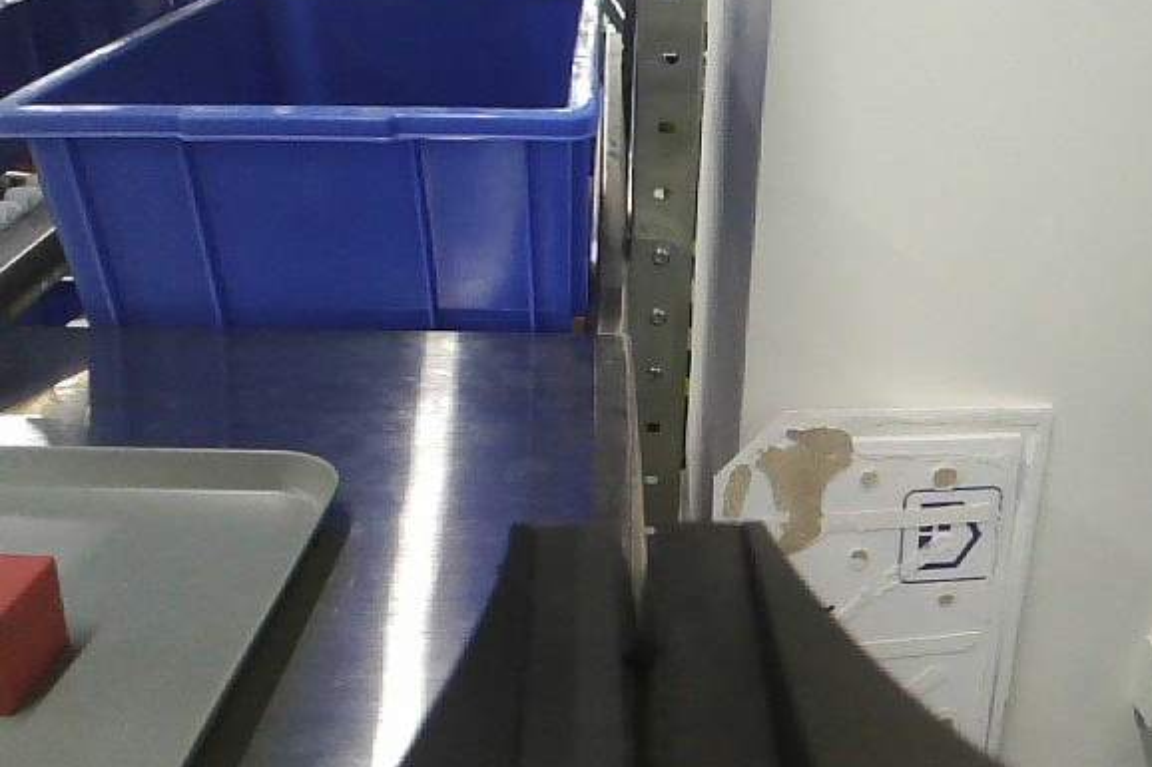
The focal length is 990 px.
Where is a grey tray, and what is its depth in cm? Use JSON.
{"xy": [174, 544], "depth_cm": 38.9}
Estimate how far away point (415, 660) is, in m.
0.339
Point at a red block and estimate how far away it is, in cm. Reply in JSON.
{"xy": [32, 616], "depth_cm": 30.7}
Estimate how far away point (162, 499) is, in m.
0.419
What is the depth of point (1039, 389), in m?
0.871
